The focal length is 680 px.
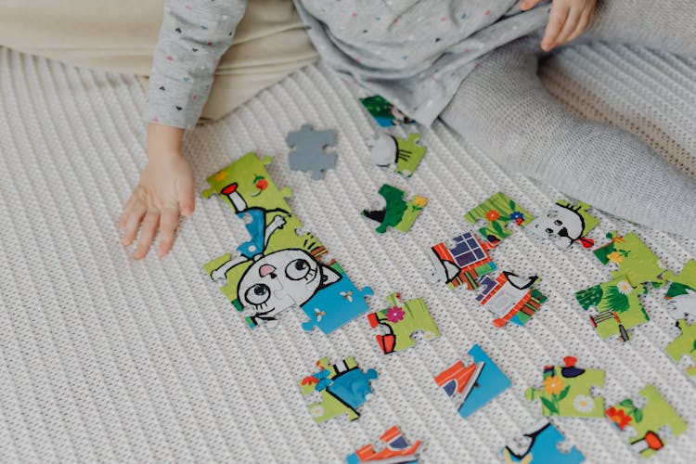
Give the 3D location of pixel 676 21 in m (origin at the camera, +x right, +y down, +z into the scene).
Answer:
(0.48, -0.31, 1.00)

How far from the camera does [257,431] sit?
0.80 meters

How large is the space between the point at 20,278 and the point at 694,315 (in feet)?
2.86

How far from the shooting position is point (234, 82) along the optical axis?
1.09 m

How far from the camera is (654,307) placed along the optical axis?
2.71 ft

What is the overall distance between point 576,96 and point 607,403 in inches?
19.8

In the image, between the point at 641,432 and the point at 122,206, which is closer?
the point at 641,432

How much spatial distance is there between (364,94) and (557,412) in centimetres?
57

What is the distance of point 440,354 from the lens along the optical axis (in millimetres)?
825

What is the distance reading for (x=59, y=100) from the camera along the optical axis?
44.8 inches

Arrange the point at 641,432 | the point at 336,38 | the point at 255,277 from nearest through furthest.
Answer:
the point at 641,432
the point at 255,277
the point at 336,38

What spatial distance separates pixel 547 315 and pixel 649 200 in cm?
20

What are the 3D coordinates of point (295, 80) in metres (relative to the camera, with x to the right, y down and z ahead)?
(-0.09, -0.25, 1.12)

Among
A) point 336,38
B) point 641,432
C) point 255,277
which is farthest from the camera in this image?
point 336,38

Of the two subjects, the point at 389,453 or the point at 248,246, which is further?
the point at 248,246

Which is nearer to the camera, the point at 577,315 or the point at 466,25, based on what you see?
the point at 577,315

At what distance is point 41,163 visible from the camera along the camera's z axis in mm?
1063

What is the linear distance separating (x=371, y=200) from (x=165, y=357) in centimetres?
35

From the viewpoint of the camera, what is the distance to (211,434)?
0.80 meters

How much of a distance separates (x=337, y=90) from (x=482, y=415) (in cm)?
57

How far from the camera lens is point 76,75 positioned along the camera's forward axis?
117 cm

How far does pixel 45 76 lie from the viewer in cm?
117

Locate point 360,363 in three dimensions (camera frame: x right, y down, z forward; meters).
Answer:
(0.02, 0.16, 0.83)
